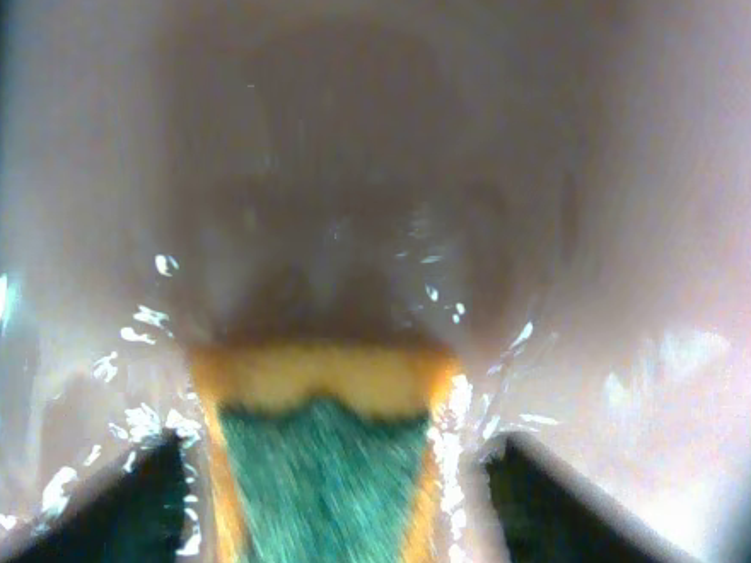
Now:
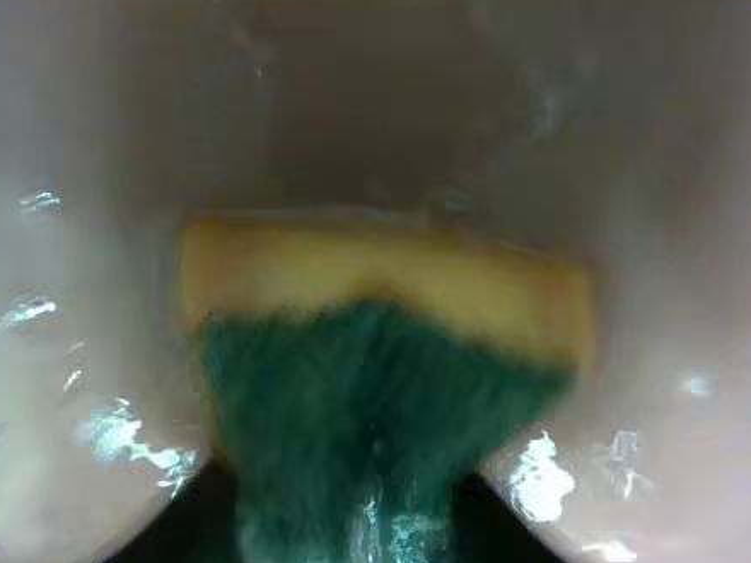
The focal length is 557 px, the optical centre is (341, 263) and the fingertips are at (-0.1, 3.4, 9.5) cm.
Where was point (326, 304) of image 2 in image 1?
[290, 401]
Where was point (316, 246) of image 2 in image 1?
[284, 363]
